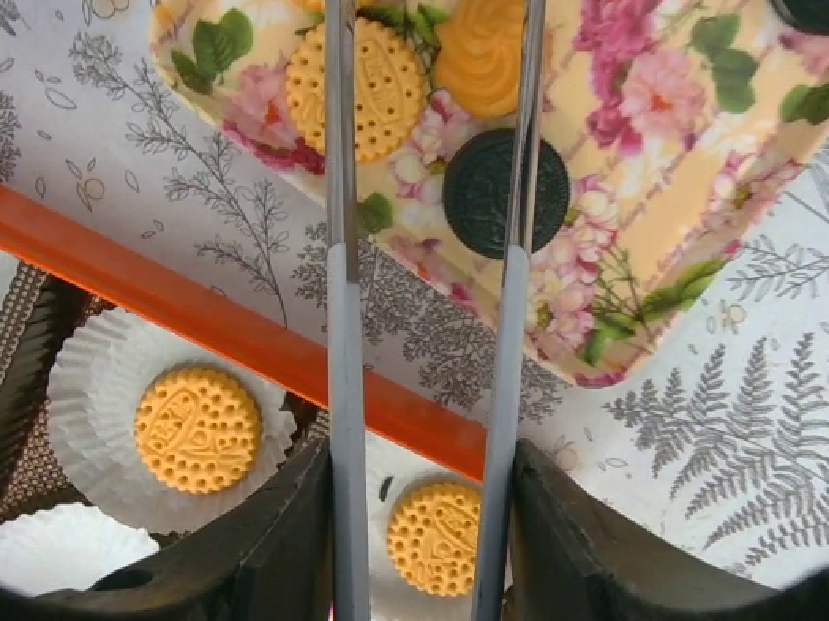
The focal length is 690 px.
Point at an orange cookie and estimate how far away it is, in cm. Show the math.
Position in the image: (199, 421)
Opposite edges: (135, 430), (261, 430)
Apparent span = 261 − 135 = 126 px
Actual span ≈ 4.8 cm
Depth = focal length × actual span ÷ apparent span = 690 × 4.8 ÷ 126 = 26.3 cm
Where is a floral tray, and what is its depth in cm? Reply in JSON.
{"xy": [697, 97], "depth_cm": 25.0}
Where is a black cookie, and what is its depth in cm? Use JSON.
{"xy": [477, 177], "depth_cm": 24.0}
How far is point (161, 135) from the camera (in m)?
0.246
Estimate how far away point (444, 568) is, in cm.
27.8
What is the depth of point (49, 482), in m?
0.261
